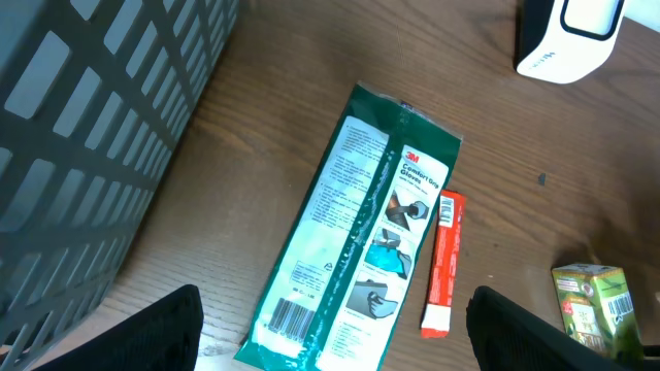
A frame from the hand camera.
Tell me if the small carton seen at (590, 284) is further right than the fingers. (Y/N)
Y
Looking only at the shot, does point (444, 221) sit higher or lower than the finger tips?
higher
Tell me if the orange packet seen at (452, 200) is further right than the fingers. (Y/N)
Y
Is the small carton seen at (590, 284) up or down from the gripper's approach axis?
down
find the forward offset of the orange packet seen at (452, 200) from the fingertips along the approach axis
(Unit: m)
0.257
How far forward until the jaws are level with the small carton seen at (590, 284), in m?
0.195
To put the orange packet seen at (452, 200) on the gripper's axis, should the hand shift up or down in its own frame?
down
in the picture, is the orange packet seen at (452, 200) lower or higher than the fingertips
higher
